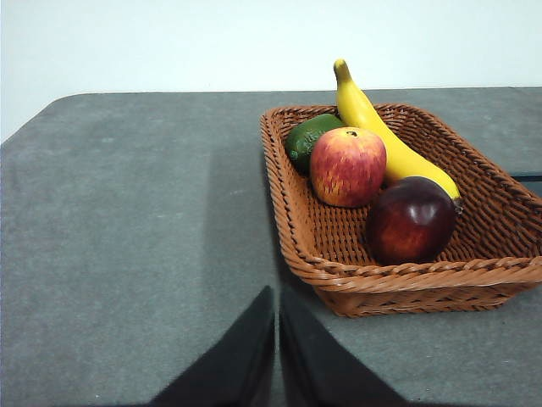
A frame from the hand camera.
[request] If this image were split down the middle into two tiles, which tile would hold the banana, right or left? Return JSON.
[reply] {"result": "right"}
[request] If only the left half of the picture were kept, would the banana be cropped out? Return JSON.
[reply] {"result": "yes"}
